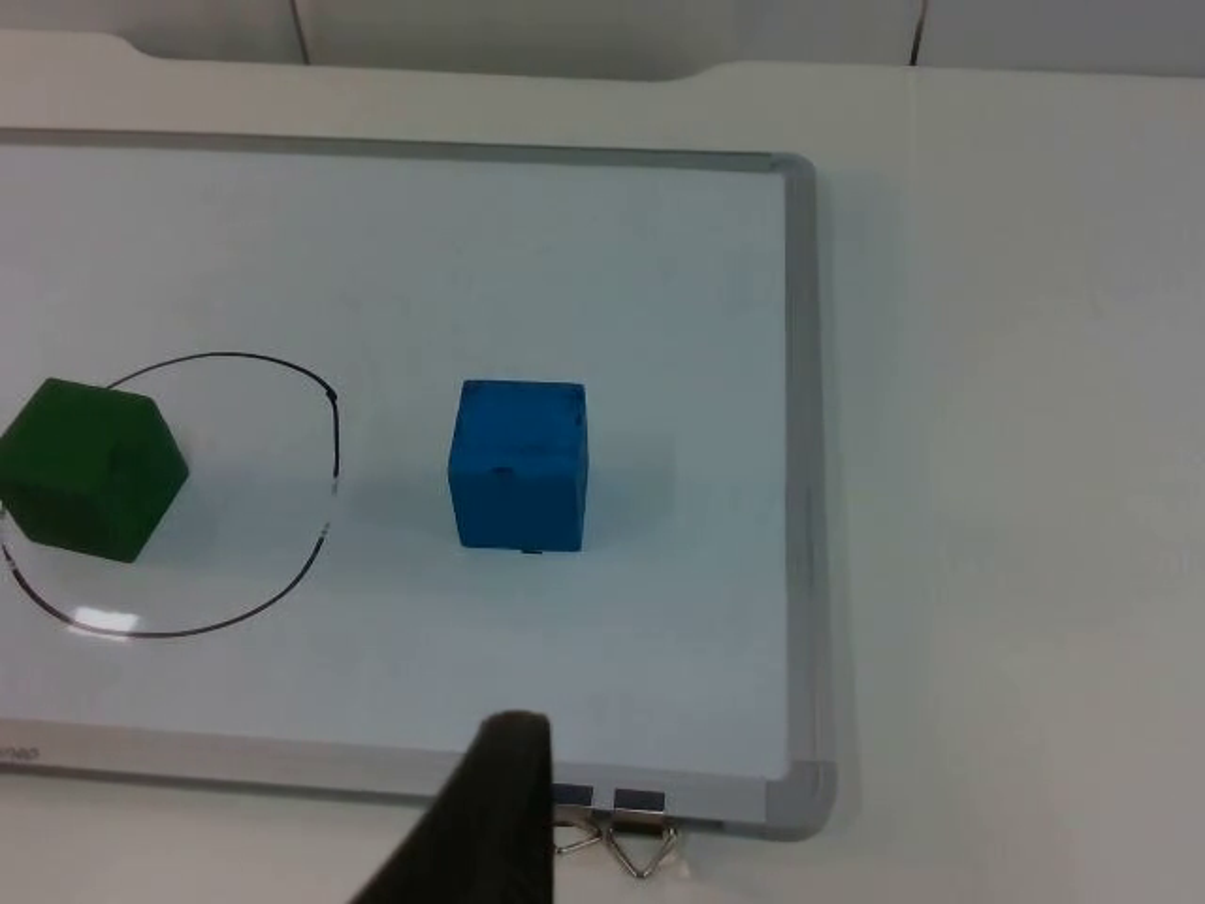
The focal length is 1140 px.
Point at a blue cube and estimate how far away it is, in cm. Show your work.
Pixel: (522, 468)
Edge pixels: (514, 548), (521, 381)
Span in pixels = √((521 − 514)² + (548 − 381)²) = 167 px
Physical span ≈ 6.7 cm
Depth = focal length × physical span / span in pixels = 1140 × 6.7 / 167 = 45.7 cm
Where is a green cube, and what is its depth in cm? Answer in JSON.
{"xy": [87, 468], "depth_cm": 43.8}
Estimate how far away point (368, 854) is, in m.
0.395
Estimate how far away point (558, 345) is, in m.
0.546
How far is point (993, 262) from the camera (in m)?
0.586
